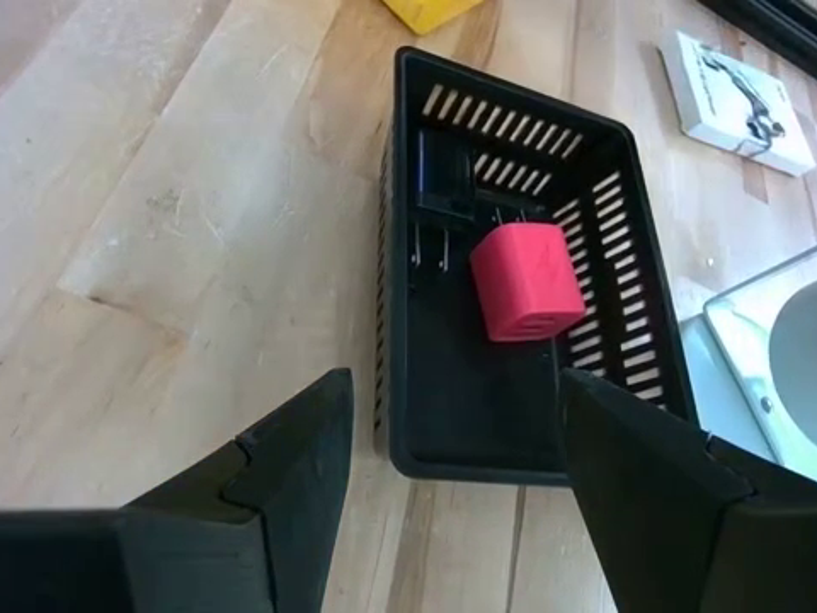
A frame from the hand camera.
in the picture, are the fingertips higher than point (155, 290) no
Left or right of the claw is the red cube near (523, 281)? right
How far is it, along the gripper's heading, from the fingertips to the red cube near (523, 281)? approx. 105 millimeters
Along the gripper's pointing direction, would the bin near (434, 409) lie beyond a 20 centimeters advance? no
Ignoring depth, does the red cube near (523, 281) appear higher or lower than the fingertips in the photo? higher
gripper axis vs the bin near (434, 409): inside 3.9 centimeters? no
